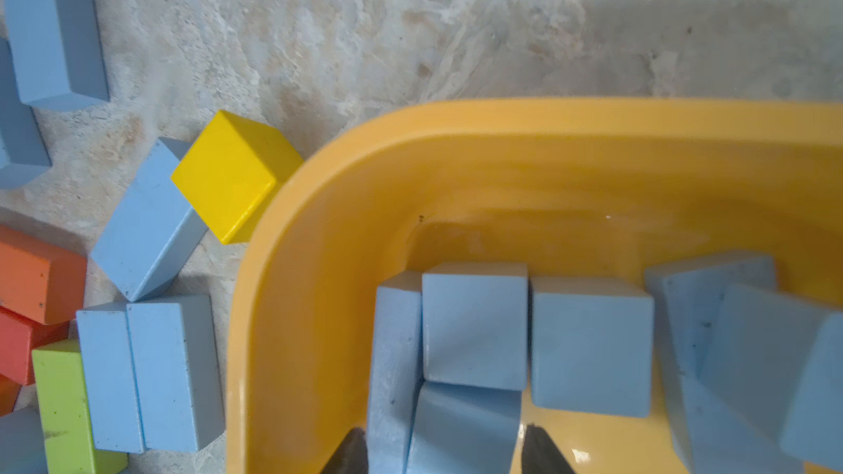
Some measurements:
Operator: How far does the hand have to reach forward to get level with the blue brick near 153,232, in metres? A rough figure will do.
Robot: The blue brick near 153,232: 0.07 m.
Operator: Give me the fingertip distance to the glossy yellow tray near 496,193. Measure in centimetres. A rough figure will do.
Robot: 7 cm away.
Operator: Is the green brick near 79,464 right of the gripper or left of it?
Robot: Left.
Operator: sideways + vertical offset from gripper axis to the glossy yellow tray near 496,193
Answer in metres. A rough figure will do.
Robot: Shift 0.02 m right and 0.05 m up.
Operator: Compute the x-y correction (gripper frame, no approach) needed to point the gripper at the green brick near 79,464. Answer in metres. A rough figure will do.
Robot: The gripper should go 0.17 m left and 0.07 m down.
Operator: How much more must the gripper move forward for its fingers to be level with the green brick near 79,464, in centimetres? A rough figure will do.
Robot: Roughly 4 cm ahead of the tips.
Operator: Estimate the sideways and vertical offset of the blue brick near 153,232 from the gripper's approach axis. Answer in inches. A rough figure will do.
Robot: The in-plane displacement from the gripper axis to the blue brick near 153,232 amounts to 5 in left and 1 in up.
